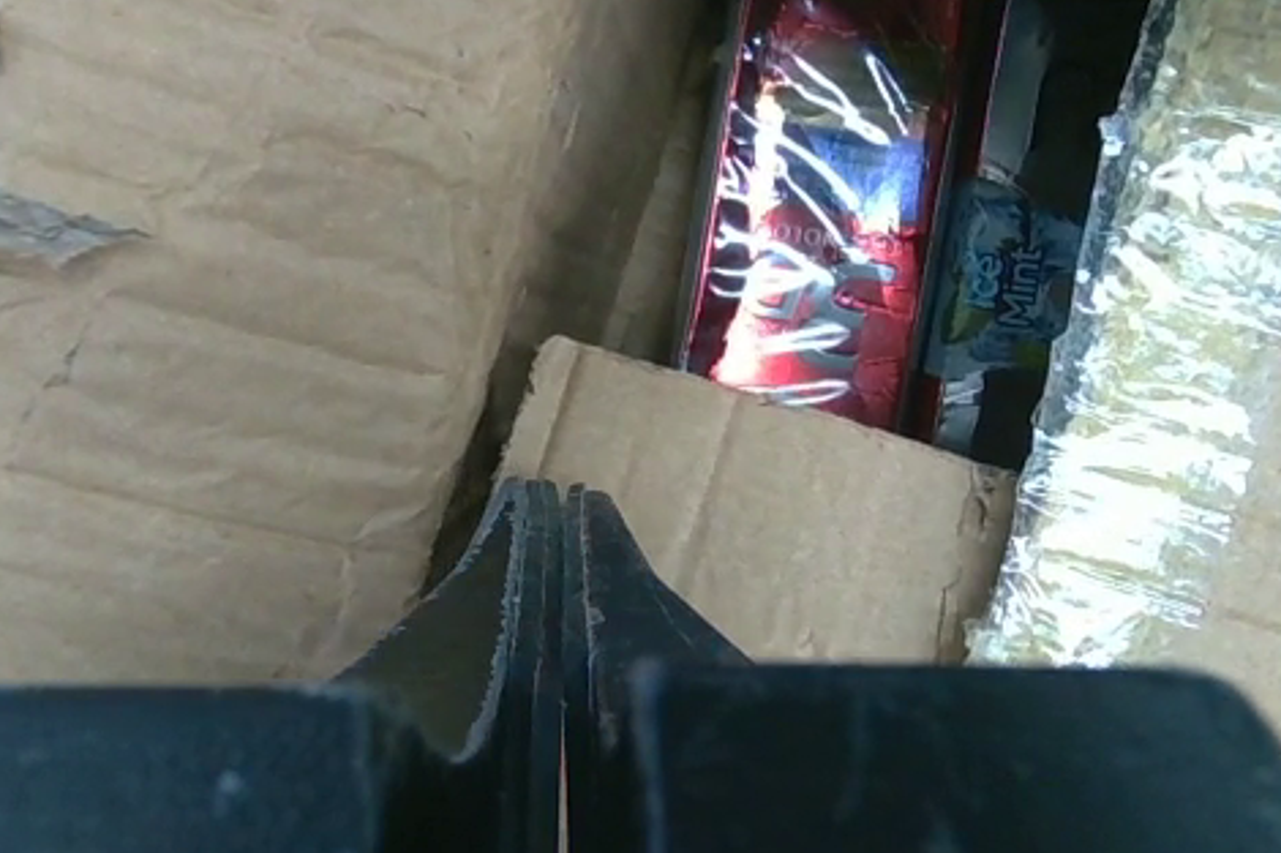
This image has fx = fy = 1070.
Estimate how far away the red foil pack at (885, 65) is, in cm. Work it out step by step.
True size ≈ 6.0 cm
Edges: (738, 40), (982, 83)
Size in the image = √((982 - 738)² + (83 - 40)²) = 248 px
Distance = focal length · true size / size in the image = 1070 · 6.0 / 248 = 25.9 cm
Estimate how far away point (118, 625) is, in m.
0.134
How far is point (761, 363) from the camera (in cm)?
26.2
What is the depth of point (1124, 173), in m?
0.134
